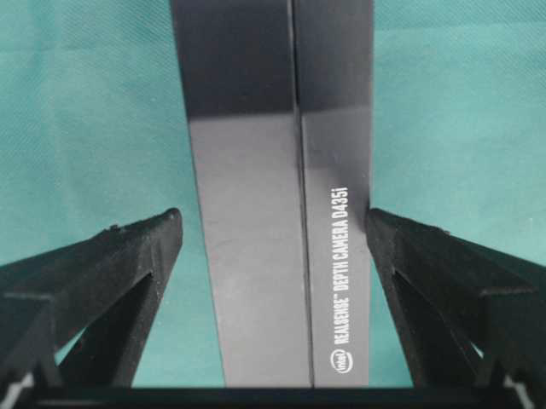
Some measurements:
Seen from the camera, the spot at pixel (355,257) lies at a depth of 176 mm.
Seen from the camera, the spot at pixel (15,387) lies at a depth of 86 mm.
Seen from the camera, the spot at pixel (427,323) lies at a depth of 132 mm.
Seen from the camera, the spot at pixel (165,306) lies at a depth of 291 mm.
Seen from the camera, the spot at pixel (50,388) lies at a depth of 94 mm.
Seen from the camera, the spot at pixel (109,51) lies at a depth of 222 mm.
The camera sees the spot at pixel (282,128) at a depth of 152 mm.
